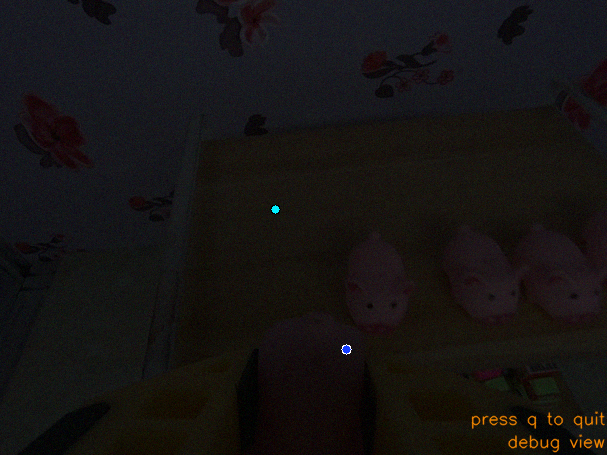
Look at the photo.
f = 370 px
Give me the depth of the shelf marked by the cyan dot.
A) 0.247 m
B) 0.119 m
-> A
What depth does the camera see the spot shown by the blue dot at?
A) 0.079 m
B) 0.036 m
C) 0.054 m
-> A
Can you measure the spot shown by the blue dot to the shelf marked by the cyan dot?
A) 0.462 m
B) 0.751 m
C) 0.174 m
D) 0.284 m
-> C
